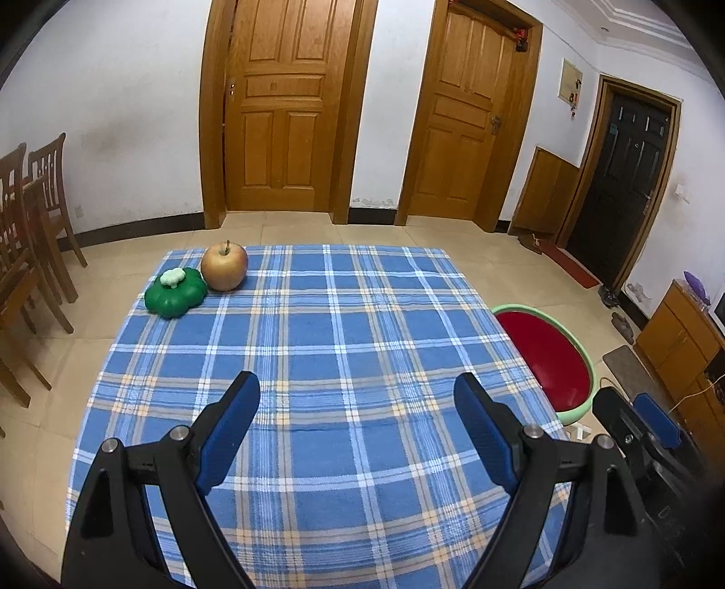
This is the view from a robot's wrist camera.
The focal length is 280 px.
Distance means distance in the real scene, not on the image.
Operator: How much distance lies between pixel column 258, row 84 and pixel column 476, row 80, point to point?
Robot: 159.5 centimetres
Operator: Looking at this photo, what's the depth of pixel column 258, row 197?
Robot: 184.3 centimetres
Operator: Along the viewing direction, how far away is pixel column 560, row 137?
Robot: 168.6 centimetres
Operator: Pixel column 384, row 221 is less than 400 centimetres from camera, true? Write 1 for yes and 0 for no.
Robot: 1
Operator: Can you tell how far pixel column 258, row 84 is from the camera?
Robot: 133.1 centimetres
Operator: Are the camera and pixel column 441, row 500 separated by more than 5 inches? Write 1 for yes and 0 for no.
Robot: 1
